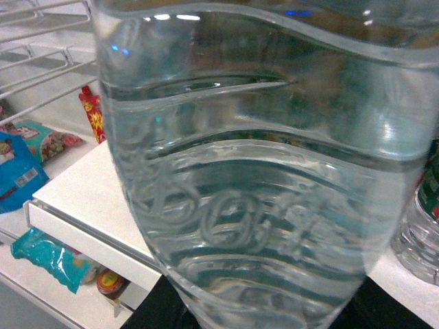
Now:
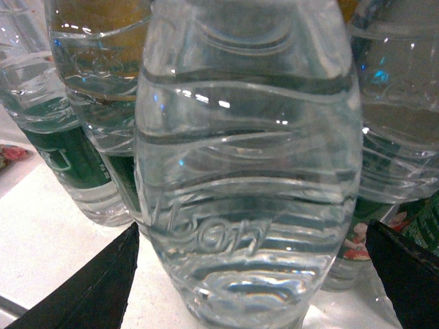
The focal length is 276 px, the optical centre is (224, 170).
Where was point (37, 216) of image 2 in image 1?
[107, 174]
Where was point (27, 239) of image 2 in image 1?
[100, 189]
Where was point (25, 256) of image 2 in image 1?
[98, 201]
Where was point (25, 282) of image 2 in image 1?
[98, 219]
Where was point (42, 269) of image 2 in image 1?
[111, 211]
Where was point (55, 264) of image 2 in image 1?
[122, 209]
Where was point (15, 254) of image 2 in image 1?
[90, 199]
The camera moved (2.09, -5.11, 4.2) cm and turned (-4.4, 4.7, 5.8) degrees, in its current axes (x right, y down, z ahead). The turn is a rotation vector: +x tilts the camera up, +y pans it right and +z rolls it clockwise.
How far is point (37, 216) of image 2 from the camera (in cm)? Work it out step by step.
Same point in image 1: (107, 174)
Lens distortion: small
Corrected for the turn = (107, 174) rotated by (4.4, -4.7, -5.8) degrees = (79, 166)
Parallax in y = 166 - 216 = -50 px
Pixels from centre = 166 - 170 = -4 px
Depth = (focal length * move down - pixels from centre * move ahead) / parallax = (276 * (-5.11) - (-4) * 4.2) / (-50) = (-1410.36 - (-16.8)) / (-50) = -1393.56 / (-50) = 27.9 cm
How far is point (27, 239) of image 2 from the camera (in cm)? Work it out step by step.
Same point in image 1: (100, 189)
Lens distortion: small
Corrected for the turn = (100, 189) rotated by (4.4, -4.7, -5.8) degrees = (74, 182)
Parallax in y = 182 - 239 = -57 px
Pixels from centre = 182 - 170 = 12 px
Depth = (focal length * move down - pixels from centre * move ahead) / parallax = (276 * (-5.11) - 12 * 4.2) / (-57) = (-1410.36 - 50.4) / (-57) = -1460.76 / (-57) = 25.6 cm
